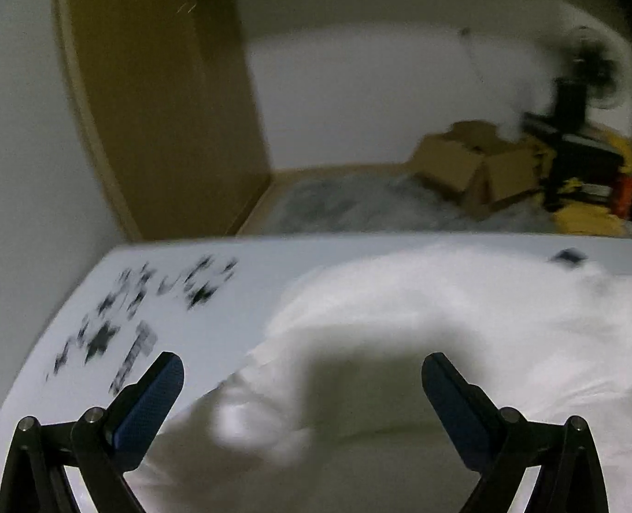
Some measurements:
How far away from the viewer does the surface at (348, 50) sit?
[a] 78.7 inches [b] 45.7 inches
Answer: [b] 45.7 inches
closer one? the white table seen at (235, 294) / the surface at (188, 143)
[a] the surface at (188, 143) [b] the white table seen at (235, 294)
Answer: [b] the white table seen at (235, 294)
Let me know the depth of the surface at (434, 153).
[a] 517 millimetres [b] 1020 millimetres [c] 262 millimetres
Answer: [b] 1020 millimetres
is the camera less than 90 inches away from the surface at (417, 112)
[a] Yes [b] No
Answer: [a] Yes
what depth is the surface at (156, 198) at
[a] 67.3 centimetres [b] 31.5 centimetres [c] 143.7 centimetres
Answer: [a] 67.3 centimetres
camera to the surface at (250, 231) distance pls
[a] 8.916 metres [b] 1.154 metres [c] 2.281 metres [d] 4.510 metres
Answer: [b] 1.154 metres
